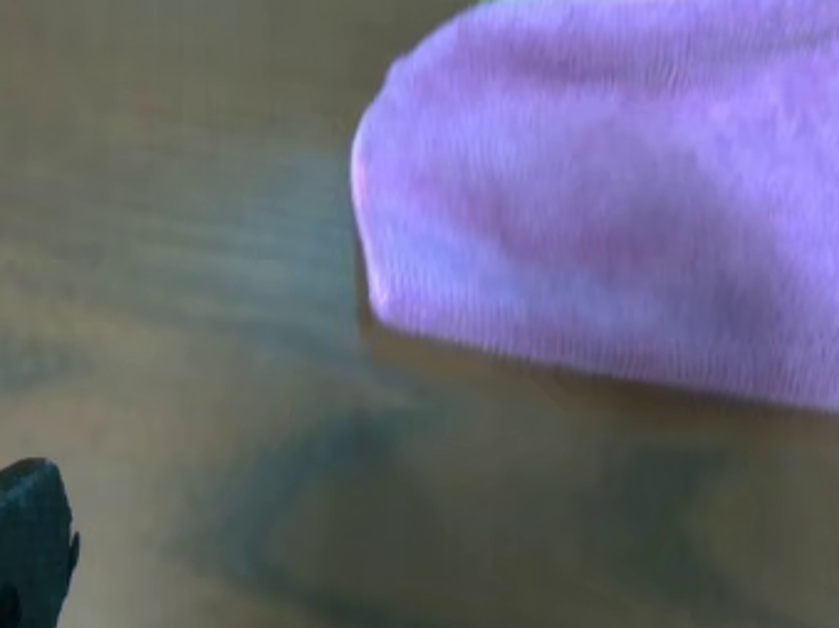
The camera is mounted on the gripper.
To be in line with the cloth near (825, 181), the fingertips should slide 9.7 centimeters right.
